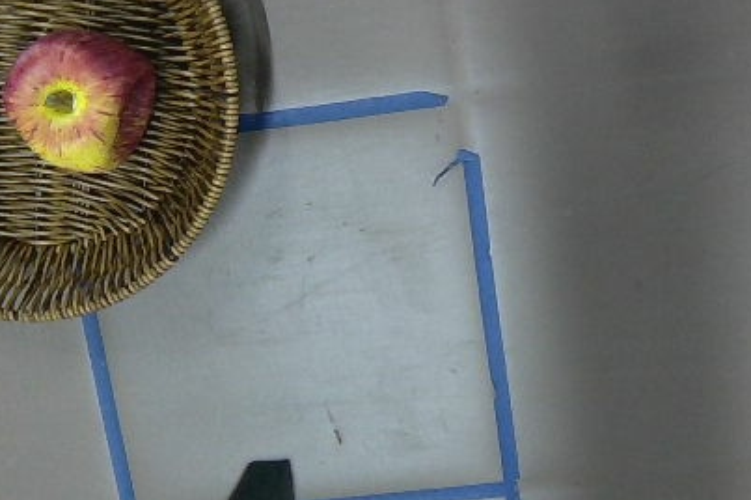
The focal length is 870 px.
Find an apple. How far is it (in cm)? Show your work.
Pixel: (81, 88)
Endpoints: (51, 163), (106, 34)
Size in pixels = √((106 - 51)² + (163 - 34)²) = 140 px
Actual size ≈ 6.9 cm
Depth = focal length × actual size / size in pixels = 870 × 6.9 / 140 = 42.9 cm
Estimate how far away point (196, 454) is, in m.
0.54
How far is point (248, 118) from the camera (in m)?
0.49
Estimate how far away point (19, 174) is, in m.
0.50
